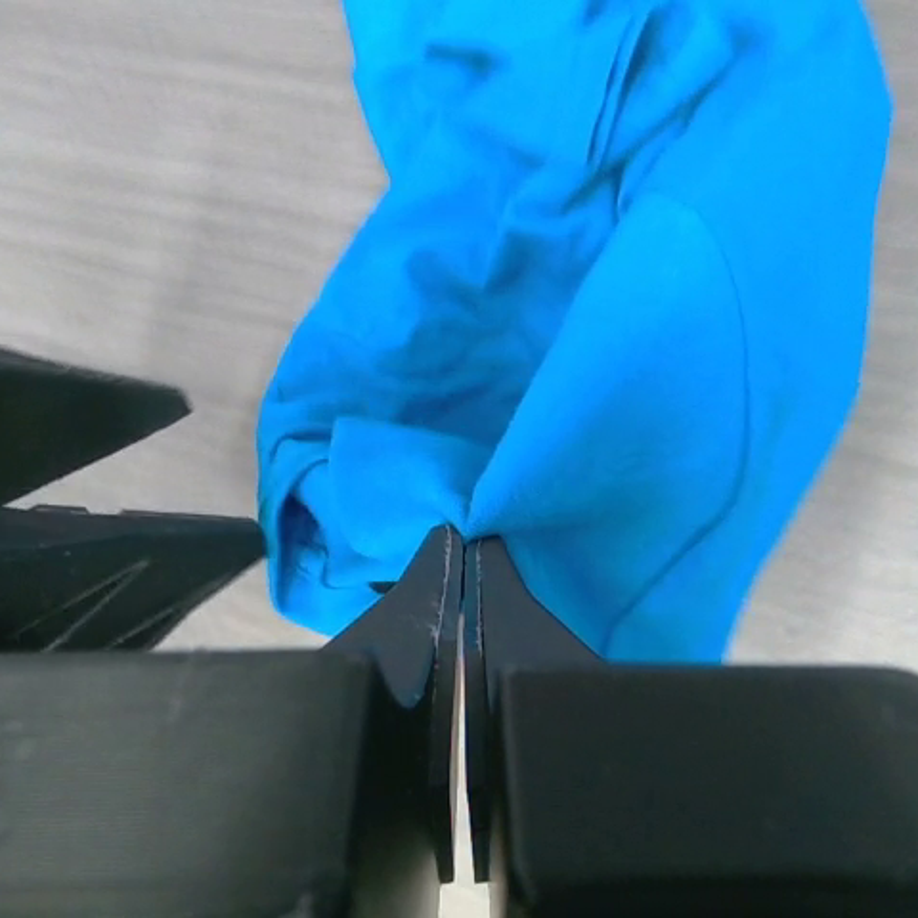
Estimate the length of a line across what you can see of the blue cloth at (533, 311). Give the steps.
Real size ≈ 19.9 cm
Endpoints: (322, 294), (863, 340)
Size in the image = sqrt((863 - 322)^2 + (340 - 294)^2) = 543 px
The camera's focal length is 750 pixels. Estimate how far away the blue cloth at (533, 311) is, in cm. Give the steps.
Distance from the camera = focal length * real size / size in the image = 750 * 19.9 / 543 = 27.5 cm
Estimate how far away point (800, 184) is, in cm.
21.4
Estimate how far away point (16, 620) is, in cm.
18.3
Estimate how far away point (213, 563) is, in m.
0.211
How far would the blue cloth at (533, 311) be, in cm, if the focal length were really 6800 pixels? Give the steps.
Distance from the camera = focal length * real size / size in the image = 6800 * 19.9 / 543 = 249.2 cm
